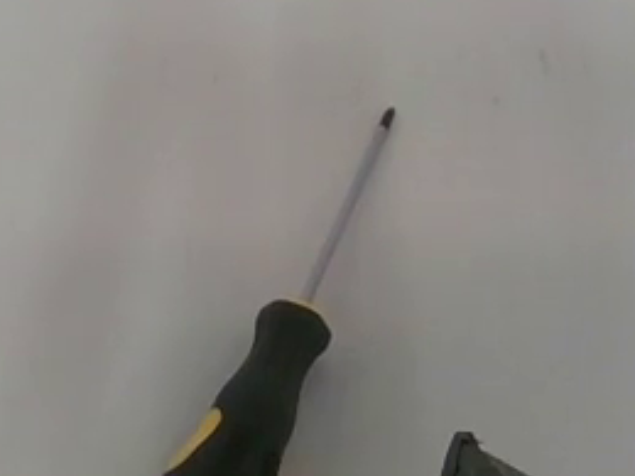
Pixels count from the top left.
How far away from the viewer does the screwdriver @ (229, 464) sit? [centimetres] 21.8 cm
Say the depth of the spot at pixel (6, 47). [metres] 0.310 m
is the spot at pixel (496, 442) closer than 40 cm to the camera yes
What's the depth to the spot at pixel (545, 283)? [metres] 0.278 m
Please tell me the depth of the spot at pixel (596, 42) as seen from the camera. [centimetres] 32.5 cm
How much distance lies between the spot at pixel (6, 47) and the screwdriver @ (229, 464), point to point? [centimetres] 15.8 cm
